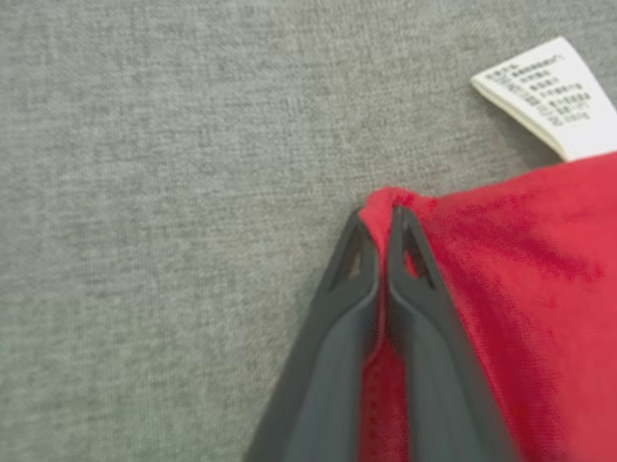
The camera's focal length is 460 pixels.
- Range to the spot at (571, 303)?
- About 8.4 cm
- Please give distance of the spot at (445, 237) from the care label at (556, 99).
- About 3.8 cm
- Where along the depth axis is the care label at (556, 99), counting from the camera?
- About 8.9 cm
- Give me the depth of the spot at (415, 43).
- About 9.7 cm
- How far is the spot at (363, 167) from me, looking through this camera?
- About 9.2 cm
- How far does the camera sit from the spot at (135, 239)?
- About 9.1 cm
